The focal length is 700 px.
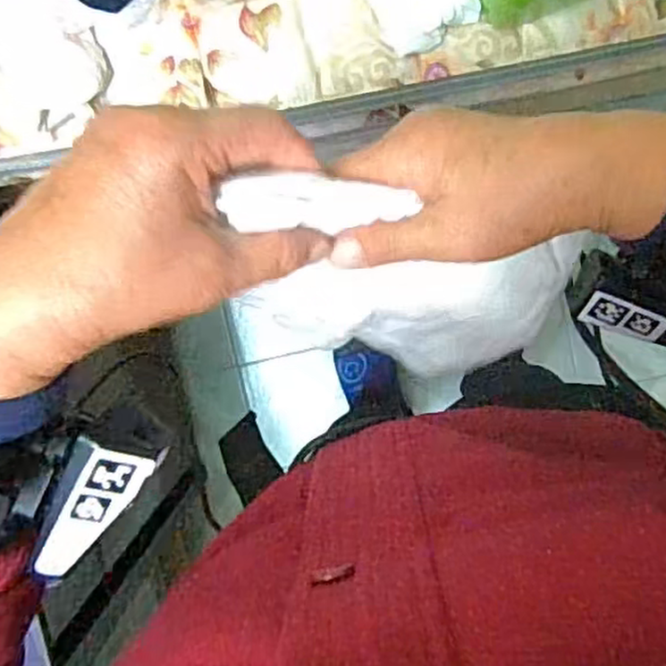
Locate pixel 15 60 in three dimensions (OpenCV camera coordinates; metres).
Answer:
(-0.264, -0.231, 0.602)

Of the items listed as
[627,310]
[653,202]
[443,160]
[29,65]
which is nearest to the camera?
[653,202]

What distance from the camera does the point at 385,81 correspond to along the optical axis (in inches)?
24.80

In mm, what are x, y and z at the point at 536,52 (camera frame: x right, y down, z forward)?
(193, -267, 619)

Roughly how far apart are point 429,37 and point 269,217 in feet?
1.317

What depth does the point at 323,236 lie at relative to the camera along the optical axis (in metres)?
0.300

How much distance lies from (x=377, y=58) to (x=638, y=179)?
43.1 cm

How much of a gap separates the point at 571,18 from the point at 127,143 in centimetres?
51.6

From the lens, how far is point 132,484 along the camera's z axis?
0.287 m

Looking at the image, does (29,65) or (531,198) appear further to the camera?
(29,65)

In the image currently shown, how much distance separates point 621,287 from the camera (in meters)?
0.305

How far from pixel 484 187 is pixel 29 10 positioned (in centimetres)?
50.4

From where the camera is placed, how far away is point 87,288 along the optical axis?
246mm

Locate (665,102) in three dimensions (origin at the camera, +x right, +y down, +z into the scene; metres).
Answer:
(0.571, -0.395, 1.103)

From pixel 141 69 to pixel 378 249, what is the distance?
0.426 metres

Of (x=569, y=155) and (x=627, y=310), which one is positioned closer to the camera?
(x=569, y=155)

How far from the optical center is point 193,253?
0.257 metres

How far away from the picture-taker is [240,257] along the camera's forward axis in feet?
0.883

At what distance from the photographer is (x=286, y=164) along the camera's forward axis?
28.3 centimetres

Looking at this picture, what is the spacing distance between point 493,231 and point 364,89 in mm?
413

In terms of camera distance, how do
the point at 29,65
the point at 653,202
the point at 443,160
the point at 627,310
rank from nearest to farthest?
the point at 653,202, the point at 443,160, the point at 627,310, the point at 29,65

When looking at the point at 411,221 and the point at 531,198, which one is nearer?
the point at 531,198

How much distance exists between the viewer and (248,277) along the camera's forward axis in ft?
0.899
